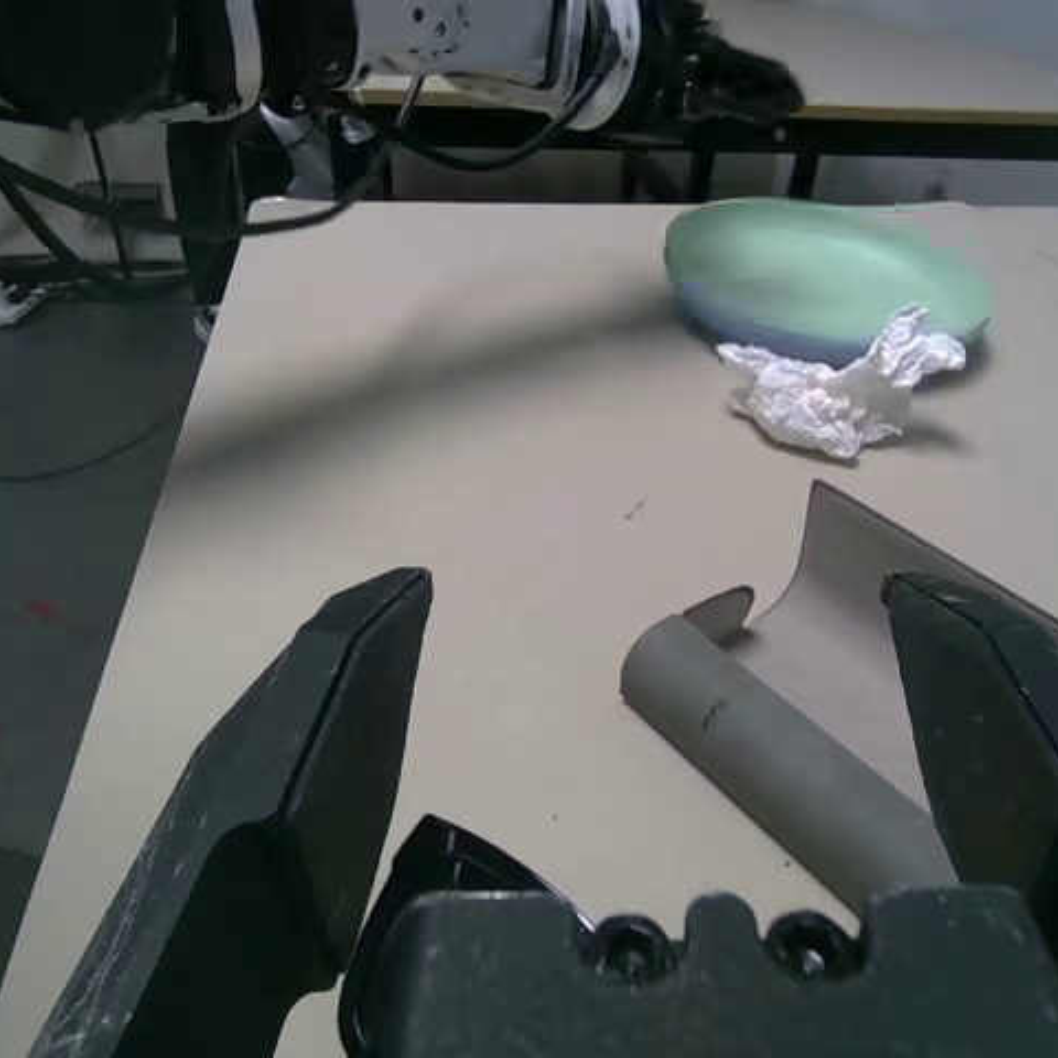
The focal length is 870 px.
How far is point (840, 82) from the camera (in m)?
1.24
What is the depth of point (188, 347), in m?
1.83
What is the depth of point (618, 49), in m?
0.38
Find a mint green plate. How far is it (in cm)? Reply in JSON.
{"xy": [790, 276], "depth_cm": 54.1}
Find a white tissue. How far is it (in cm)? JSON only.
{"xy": [810, 406], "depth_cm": 38.8}
